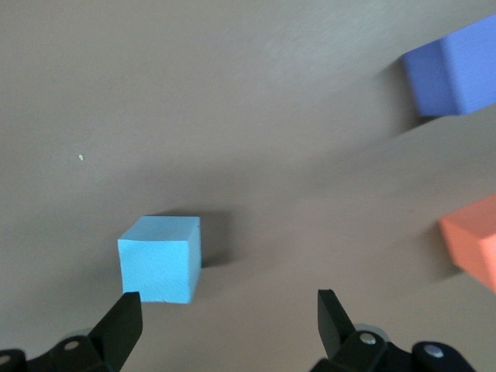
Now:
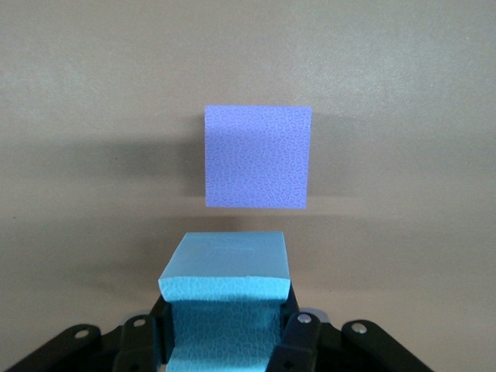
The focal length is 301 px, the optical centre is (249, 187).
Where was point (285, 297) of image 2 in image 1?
on the gripper
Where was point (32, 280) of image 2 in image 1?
[296, 260]
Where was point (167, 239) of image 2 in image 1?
[396, 178]
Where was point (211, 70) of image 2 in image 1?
[394, 25]
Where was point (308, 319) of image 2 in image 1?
on the gripper
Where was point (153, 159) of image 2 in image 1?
[368, 117]
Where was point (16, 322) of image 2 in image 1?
[293, 300]
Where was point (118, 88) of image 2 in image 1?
[324, 73]
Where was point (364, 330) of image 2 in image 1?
on the gripper
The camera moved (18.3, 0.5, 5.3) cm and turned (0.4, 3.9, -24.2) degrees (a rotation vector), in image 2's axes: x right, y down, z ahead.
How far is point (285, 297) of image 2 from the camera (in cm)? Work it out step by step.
Same point in image 1: it moves with the camera, so can't triangulate
Depth ≈ 13.3 cm
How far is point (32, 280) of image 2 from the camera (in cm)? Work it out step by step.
Same point in image 1: (296, 260)
Lens distortion: small
Corrected for the turn = (296, 260) rotated by (-0.4, -3.9, 24.2) degrees = (242, 270)
Shift in x = 242 - 32 = 210 px
Pixels from centre = 242 - 249 = -7 px
Depth = (focal length * move right - pixels from centre * move ahead) / shift = (301 * 18.3 - (-7) * 5.3) / 210 = (5508.3 - (-37.1)) / 210 = 5545.4 / 210 = 26.4 cm
